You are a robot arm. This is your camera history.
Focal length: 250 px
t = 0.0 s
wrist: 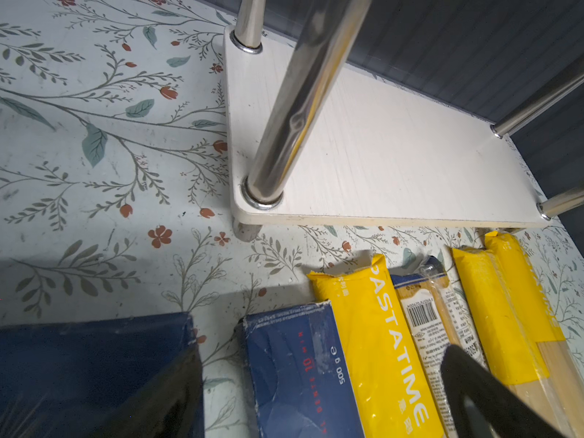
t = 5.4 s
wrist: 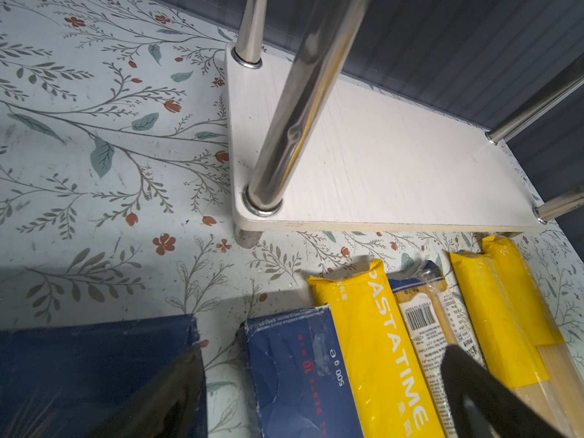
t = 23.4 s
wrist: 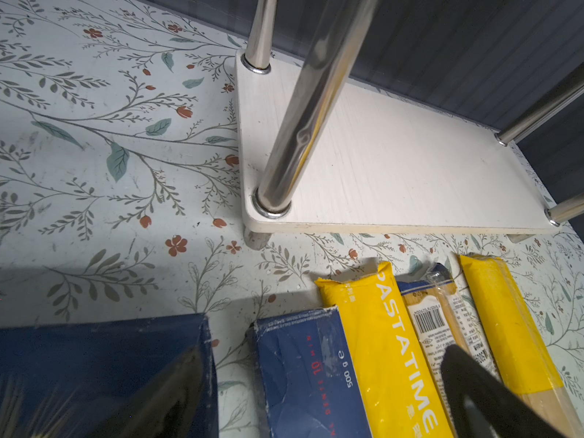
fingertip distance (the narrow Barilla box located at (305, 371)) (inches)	3.5
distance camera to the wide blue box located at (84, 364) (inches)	4.1
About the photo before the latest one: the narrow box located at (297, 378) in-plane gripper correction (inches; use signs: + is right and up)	[-0.6, -3.0]
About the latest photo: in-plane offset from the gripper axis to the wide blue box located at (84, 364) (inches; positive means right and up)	[-4.0, -0.5]
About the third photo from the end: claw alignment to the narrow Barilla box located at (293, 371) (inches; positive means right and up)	[-0.7, -2.7]
